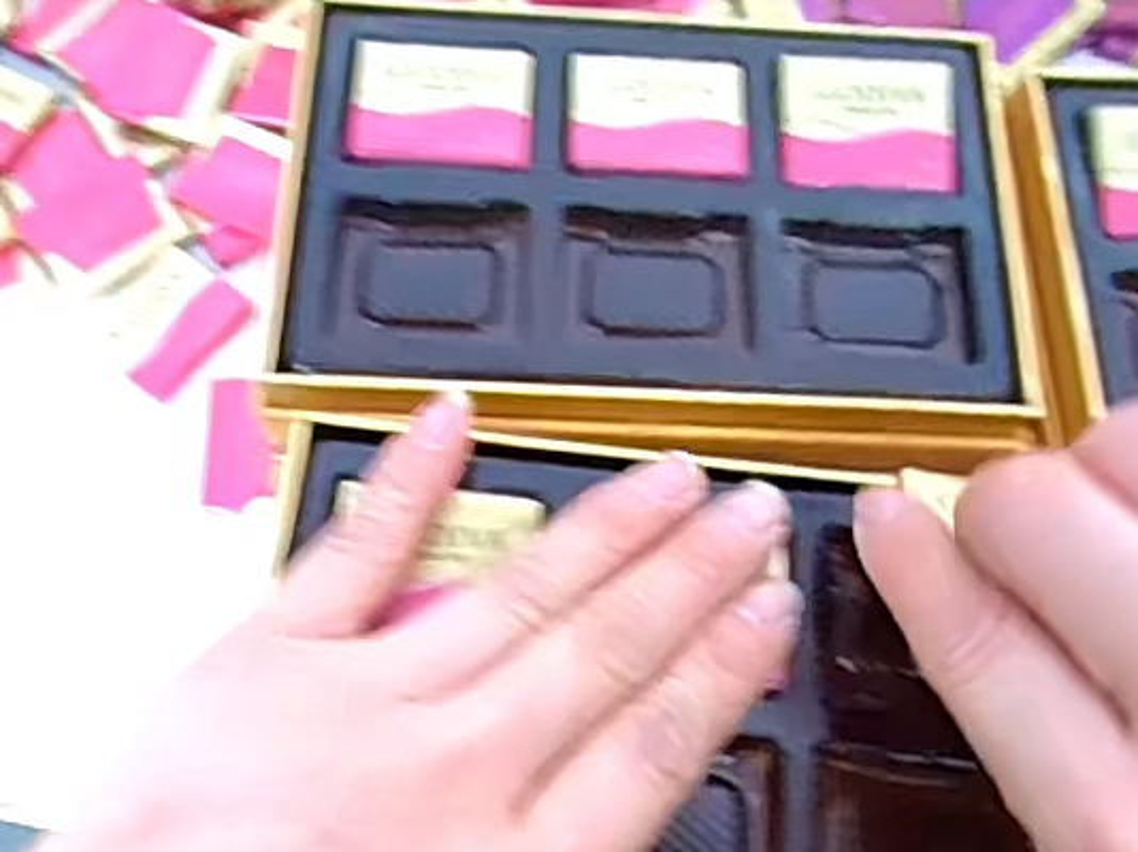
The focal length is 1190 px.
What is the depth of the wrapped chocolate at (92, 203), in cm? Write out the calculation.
Endpoints: (57, 112), (181, 227)
Actual size ≈ 5.0 cm
Apparent size = √((181 − 57)² + (227 − 112)²) = 169 px
Distance = focal length × actual size / apparent size = 1190 × 5.0 / 169 = 35.2 cm
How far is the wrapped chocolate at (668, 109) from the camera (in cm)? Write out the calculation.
Endpoints: (567, 112), (746, 119)
Actual size ≈ 4.1 cm
Apparent size = √((746 − 567)² + (119 − 112)²) = 179 px
Distance = focal length × actual size / apparent size = 1190 × 4.1 / 179 = 27.3 cm
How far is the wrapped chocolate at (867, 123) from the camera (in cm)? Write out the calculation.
Endpoints: (779, 123), (955, 123)
Actual size ≈ 4.0 cm
Apparent size = 955 − 779 = 176 px
Distance = focal length × actual size / apparent size = 1190 × 4.0 / 176 = 27.0 cm
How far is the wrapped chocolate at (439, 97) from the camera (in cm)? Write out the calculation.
Endpoints: (348, 100), (532, 112)
Actual size ≈ 4.2 cm
Apparent size = √((532 − 348)² + (112 − 100)²) = 184 px
Distance = focal length × actual size / apparent size = 1190 × 4.2 / 184 = 27.2 cm
